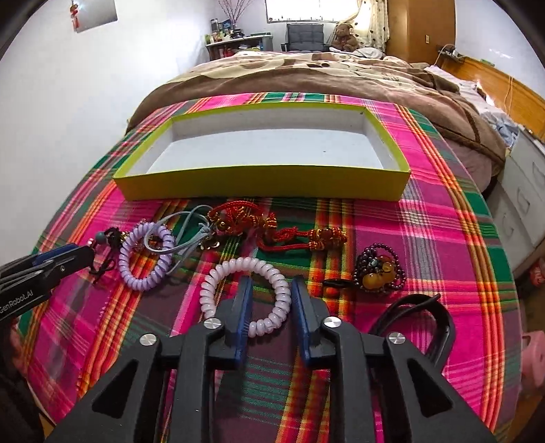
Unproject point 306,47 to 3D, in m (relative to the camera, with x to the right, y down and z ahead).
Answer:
(0.406, -2.054, 1.873)

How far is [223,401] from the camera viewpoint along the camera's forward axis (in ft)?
0.269

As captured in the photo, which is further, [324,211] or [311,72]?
[311,72]

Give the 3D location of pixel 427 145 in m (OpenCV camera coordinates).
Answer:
(0.219, -0.110, 0.230)

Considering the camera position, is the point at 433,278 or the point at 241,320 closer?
the point at 241,320

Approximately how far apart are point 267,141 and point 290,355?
0.709ft

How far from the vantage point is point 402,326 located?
100 millimetres

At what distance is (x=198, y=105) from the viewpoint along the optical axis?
0.387 meters

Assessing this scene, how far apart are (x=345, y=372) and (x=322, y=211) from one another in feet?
0.413

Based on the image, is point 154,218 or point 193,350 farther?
point 154,218

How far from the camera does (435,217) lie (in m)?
0.149

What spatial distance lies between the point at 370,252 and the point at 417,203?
96 mm

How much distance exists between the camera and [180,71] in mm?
1631

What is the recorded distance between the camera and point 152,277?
126 millimetres

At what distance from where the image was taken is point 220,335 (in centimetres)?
7.3

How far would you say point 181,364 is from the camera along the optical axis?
2.09 inches

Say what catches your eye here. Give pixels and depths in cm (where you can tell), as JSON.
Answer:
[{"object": "pale pink coil bracelet", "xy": [281, 294]}, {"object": "black strap", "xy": [427, 319], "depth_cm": 9.9}, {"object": "red knot charm", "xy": [271, 228], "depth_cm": 13.9}, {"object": "brown quilt", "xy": [306, 76], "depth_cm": 68.7}, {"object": "purple coil bracelet", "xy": [147, 260]}, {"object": "empty yellow box", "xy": [264, 180], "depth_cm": 16.2}]

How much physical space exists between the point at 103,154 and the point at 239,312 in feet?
5.364
